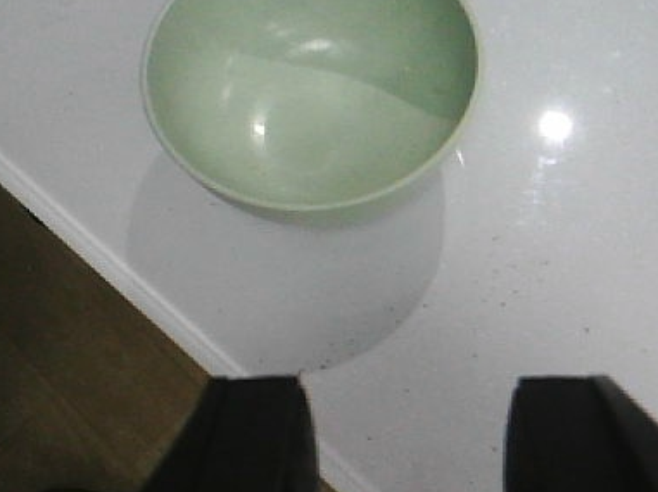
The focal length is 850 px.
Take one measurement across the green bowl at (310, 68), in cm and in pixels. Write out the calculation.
True size ≈ 12.8 cm
Edge pixels: (144, 71), (475, 71)
Size in pixels = 475 - 144 = 331 px
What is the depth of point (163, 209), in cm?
37.2
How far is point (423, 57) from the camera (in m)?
0.367
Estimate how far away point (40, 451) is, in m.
1.058
